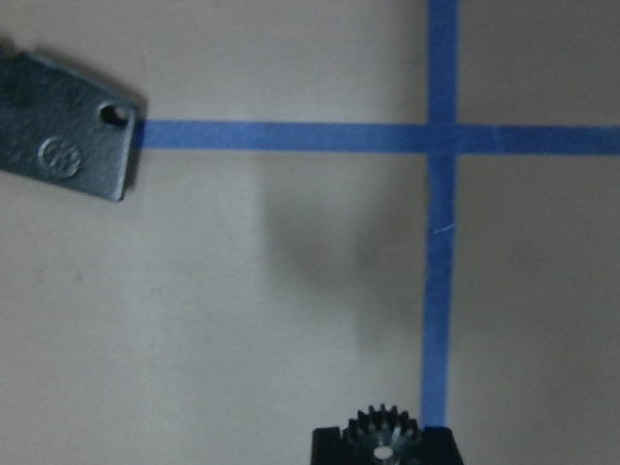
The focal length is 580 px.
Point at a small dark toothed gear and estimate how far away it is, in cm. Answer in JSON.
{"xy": [384, 440], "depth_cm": 14.7}
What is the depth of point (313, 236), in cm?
21.1
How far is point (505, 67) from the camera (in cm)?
19.4
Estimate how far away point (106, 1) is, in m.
0.193
